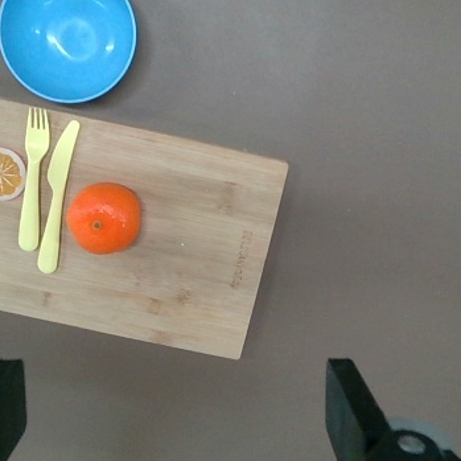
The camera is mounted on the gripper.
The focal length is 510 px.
Q1. Measure how far the cutting board @ (180, 289) is from the gripper's fingertips. Use millimetres.
A1. 428 millimeters

Q2. Measure how far the plate @ (65, 25) is from the gripper's fingertips. Use millimetres.
A2. 449 millimeters

